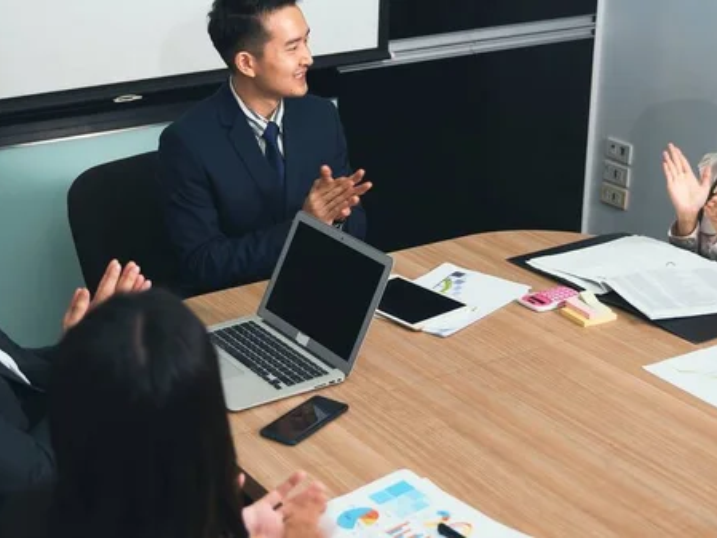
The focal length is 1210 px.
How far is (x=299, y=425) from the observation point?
195 centimetres

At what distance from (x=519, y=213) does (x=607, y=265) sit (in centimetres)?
162

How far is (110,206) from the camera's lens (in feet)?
8.74

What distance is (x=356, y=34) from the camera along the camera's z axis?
355cm

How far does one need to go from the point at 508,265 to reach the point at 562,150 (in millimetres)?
1628

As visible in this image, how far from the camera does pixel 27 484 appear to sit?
5.72ft

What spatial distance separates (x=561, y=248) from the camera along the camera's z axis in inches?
107

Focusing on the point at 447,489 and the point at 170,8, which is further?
the point at 170,8

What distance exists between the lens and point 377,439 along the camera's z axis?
1.93m

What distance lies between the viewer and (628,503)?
1.77 metres

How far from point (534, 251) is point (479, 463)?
0.94 m

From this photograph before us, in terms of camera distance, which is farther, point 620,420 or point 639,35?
point 639,35

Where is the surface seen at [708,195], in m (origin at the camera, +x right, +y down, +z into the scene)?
(0.81, -0.17, 2.83)

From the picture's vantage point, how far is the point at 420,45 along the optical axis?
12.2 ft

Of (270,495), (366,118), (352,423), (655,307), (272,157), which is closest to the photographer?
(270,495)

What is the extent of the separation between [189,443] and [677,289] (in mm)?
1467

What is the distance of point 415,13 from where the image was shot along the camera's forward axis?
145 inches

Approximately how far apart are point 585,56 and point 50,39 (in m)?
1.84

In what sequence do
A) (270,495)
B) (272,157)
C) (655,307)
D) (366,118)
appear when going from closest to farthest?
(270,495) < (655,307) < (272,157) < (366,118)

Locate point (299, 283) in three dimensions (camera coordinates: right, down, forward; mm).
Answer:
(-110, 27, 2244)

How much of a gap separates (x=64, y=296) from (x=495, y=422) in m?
1.77

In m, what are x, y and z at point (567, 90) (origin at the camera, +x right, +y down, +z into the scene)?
(0.70, -0.60, 4.09)

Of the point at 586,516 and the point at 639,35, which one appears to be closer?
the point at 586,516
